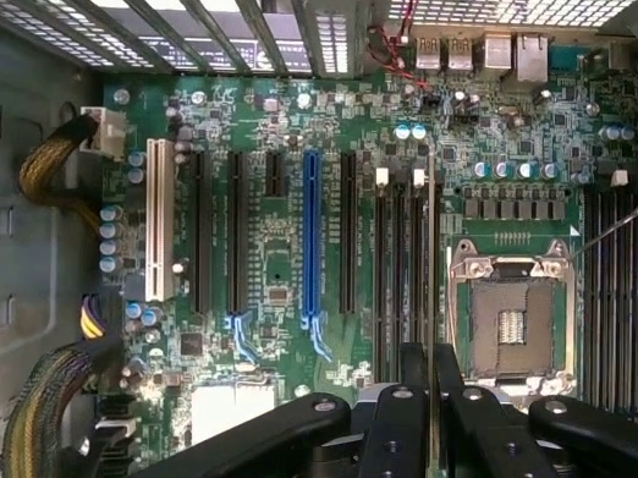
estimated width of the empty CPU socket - 4.7 cm
